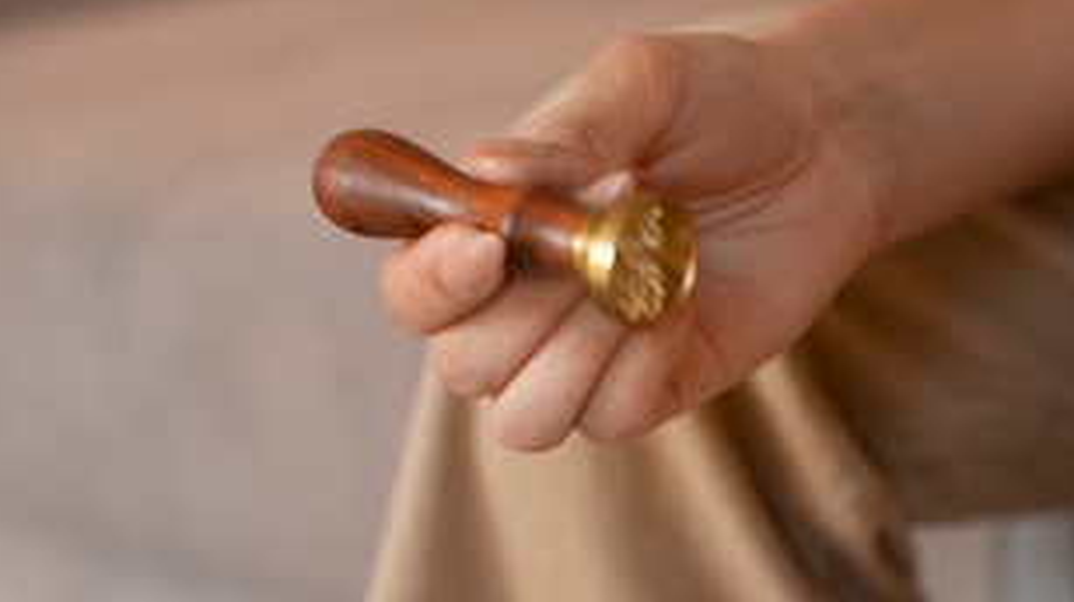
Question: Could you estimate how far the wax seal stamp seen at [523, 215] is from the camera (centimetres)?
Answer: 91 centimetres.

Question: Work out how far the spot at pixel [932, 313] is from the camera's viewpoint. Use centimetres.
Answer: 119 centimetres.

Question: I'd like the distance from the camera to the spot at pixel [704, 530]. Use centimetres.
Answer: 115 centimetres.

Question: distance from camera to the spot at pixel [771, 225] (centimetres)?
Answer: 106 centimetres.

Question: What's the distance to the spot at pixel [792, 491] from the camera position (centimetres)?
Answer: 118 centimetres.

